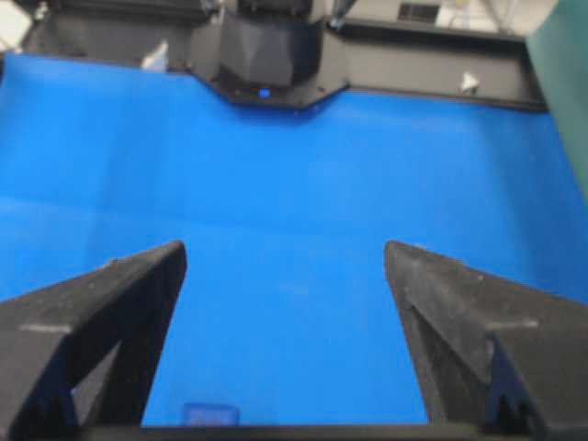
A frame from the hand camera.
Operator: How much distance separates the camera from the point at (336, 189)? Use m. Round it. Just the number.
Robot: 0.61
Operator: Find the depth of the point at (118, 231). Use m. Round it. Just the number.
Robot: 0.54
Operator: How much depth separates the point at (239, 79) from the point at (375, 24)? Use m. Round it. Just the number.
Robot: 0.12
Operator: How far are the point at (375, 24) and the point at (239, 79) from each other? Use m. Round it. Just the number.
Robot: 0.23
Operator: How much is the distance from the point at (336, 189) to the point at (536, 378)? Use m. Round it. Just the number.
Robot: 0.54
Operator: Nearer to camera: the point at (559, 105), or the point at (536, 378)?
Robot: point at (536, 378)
